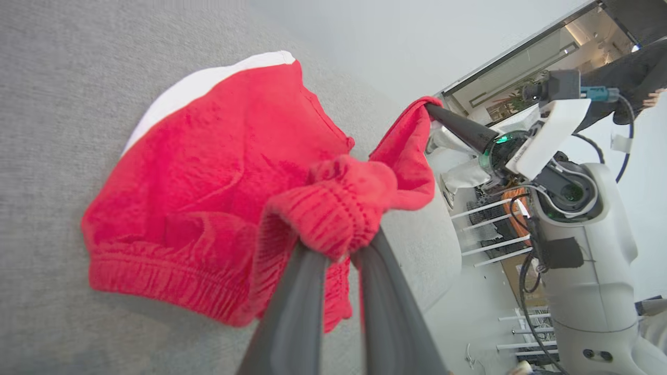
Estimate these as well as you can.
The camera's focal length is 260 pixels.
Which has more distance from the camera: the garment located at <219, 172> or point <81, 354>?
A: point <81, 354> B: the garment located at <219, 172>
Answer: B
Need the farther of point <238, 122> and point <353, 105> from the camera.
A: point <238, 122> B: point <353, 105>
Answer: B
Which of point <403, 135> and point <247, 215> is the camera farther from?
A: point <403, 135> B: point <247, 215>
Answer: A
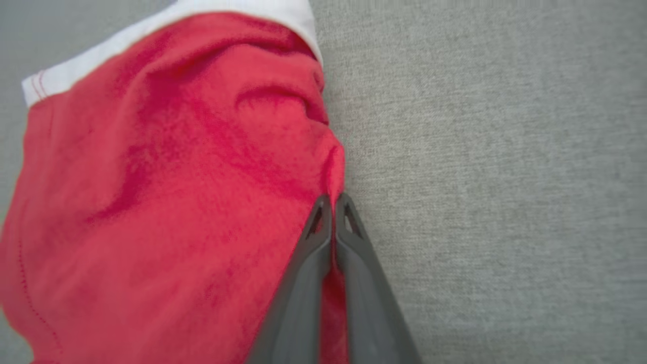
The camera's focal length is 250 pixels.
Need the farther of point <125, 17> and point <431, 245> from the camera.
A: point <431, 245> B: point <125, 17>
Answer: B
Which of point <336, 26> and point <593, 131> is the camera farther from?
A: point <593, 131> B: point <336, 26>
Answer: B
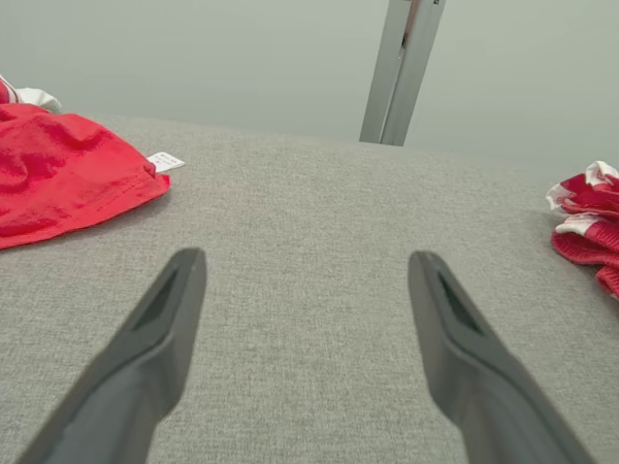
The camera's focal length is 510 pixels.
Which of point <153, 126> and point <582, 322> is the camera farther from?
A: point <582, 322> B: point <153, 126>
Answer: B
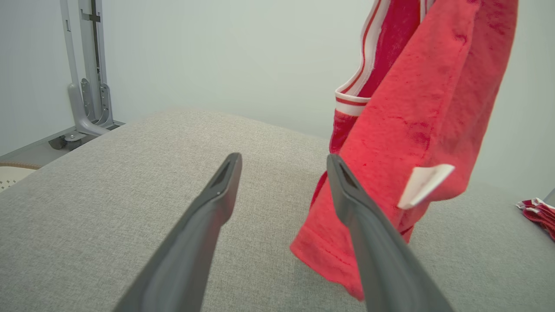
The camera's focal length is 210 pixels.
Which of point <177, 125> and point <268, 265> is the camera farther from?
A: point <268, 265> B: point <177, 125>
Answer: B
